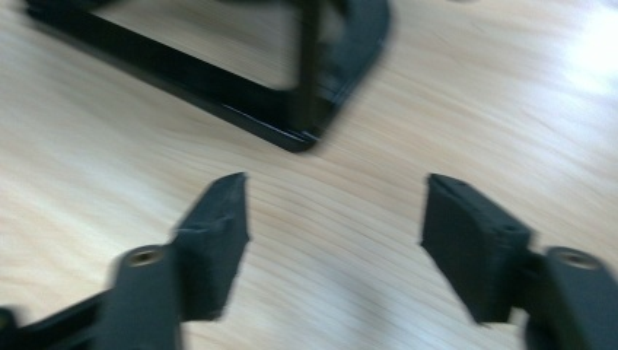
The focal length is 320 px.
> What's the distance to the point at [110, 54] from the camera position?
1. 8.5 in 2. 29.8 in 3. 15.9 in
1.
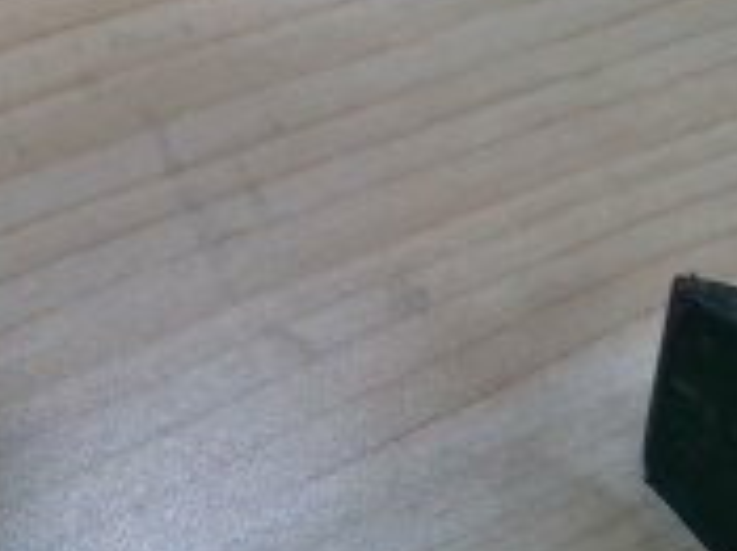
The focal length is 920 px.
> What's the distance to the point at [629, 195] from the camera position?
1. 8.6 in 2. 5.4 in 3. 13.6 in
2.
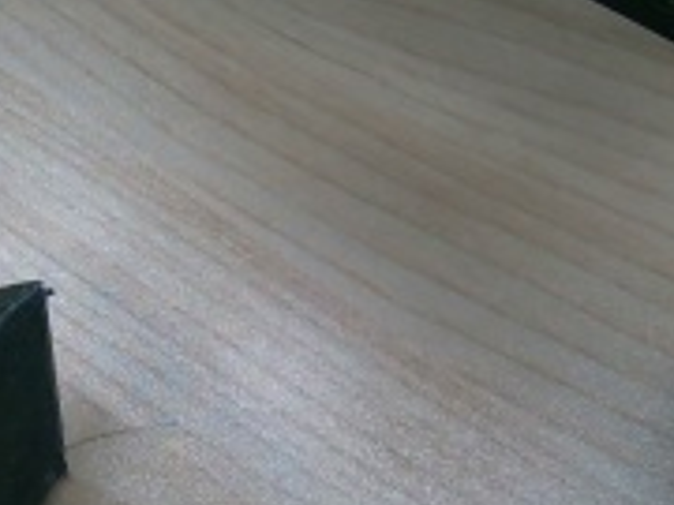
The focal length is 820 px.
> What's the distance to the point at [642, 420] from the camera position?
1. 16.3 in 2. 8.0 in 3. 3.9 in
3.
